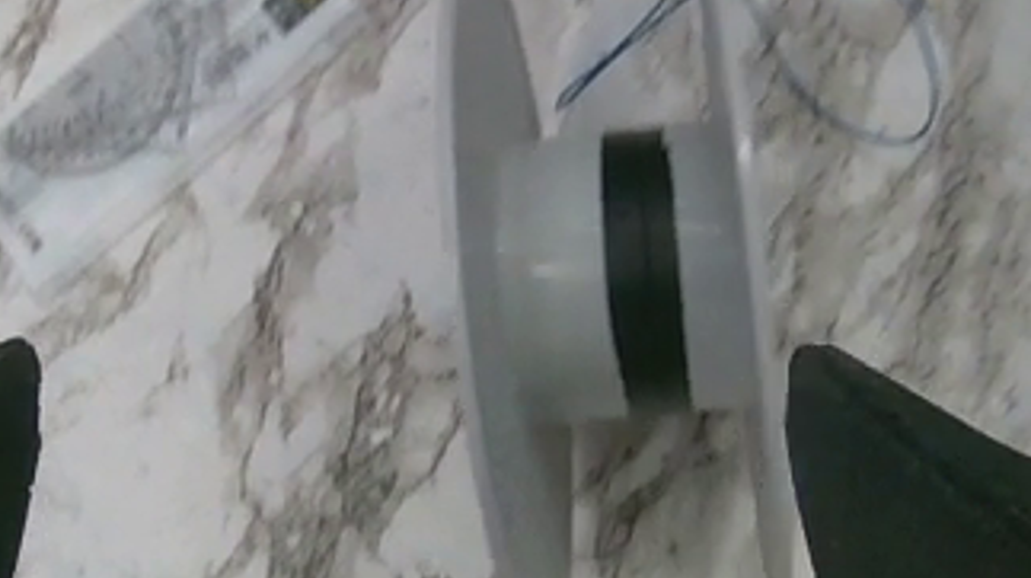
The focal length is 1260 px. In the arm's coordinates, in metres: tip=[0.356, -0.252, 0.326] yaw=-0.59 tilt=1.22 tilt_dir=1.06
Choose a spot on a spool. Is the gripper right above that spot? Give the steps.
Spool: at (608, 247)
Spot straight below the gripper: (626, 560)
Offset right in the picture ≈ 0.010 m
Offset up in the picture ≈ 0.066 m
Picture right, in the arm's axes = (cos(yaw), sin(yaw)) = (cos(-0.59), sin(-0.59)) = (0.831, -0.556)
Picture up, in the arm's axes = (-sin(yaw), cos(yaw)) = (0.556, 0.831)
Move = offset right × picture right + offset up × picture up = 0.010 × (0.831, -0.556) + 0.066 × (0.556, 0.831) = (0.045, 0.049) m
New position = tip + move = (0.356, -0.252) + (0.045, 0.049) = (0.401, -0.203) m
Length of the move = √(0.045² + 0.049²) = 0.067 m
Lined up (within 0.02 m)? 0.067 ≥ 0.02, so no
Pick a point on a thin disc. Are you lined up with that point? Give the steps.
Thin disc: at (758, 250)
Spot straight below the gripper: (626, 560)
Offset right in the picture ≈ 0.045 m
Offset up in the picture ≈ 0.048 m
Picture right, in the arm's axes = (cos(yaw), sin(yaw)) = (cos(-0.59), sin(-0.59)) = (0.831, -0.556)
Picture up, in the arm's axes = (-sin(yaw), cos(yaw)) = (0.556, 0.831)
Move = offset right × picture right + offset up × picture up = 0.045 × (0.831, -0.556) + 0.048 × (0.556, 0.831) = (0.064, 0.015) m
New position = tip + move = (0.356, -0.252) + (0.064, 0.015) = (0.420, -0.237) m
Length of the move = √(0.064² + 0.015²) = 0.066 m
Lined up (within 0.02 m)? 0.066 ≥ 0.02, so no
